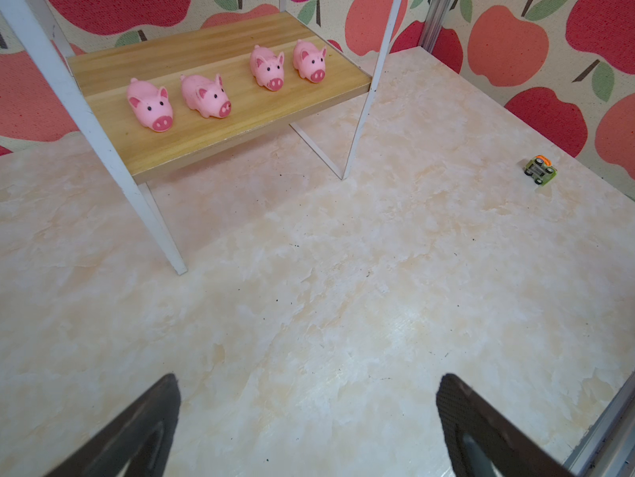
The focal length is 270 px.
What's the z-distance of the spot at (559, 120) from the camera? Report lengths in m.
about 0.595 metres

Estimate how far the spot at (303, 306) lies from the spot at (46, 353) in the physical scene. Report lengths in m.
about 0.284 metres

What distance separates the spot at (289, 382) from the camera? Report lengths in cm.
about 29.6 centimetres

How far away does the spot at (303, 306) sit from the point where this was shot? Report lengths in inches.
about 13.4 inches

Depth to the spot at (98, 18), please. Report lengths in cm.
about 37.1 centimetres

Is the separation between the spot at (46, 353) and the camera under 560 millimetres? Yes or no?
yes

